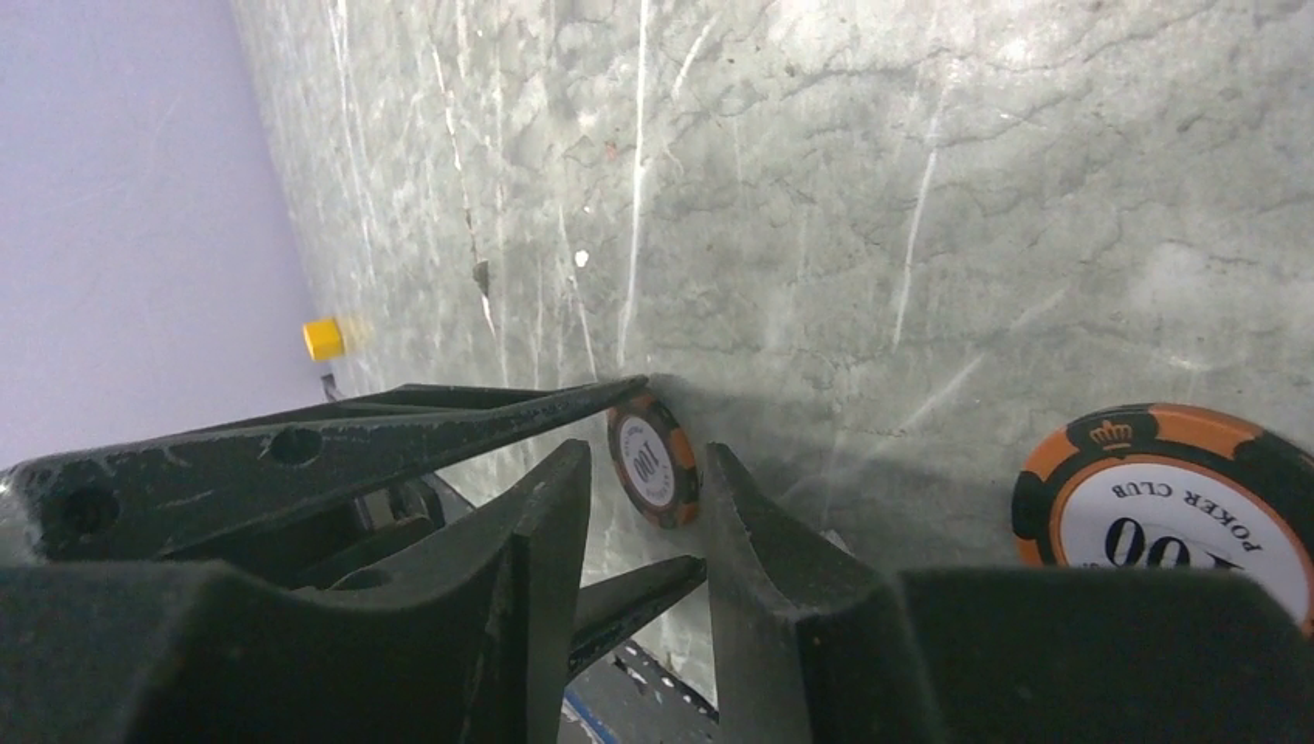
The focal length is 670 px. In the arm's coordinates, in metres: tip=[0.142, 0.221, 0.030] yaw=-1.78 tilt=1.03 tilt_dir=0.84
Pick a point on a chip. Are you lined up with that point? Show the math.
Chip: pixel (1161, 487)
Spot straight below the gripper: (717, 426)
Error right in the image ≈ 0.086 m
Error up in the image ≈ 0.032 m (measured in the arm's xy plane; from this camera angle, the point appears below the landing spot)
Image right, in the arm's axes = (cos(yaw), sin(yaw)) = (cos(-1.78), sin(-1.78)) = (-0.208, -0.978)
Image up, in the arm's axes = (-sin(yaw), cos(yaw)) = (0.978, -0.208)
Move = error right · image right + error up · image up = 0.086 · (-0.208, -0.978) + 0.032 · (0.978, -0.208) = (0.013, -0.091) m
New position = tip + move = (0.142, 0.221) + (0.013, -0.091) = (0.155, 0.130) m
Distance to move = √(0.013² + (-0.091)²) = 0.092 m
Lined up (within 0.02 m)? 0.092 ≥ 0.02, so no
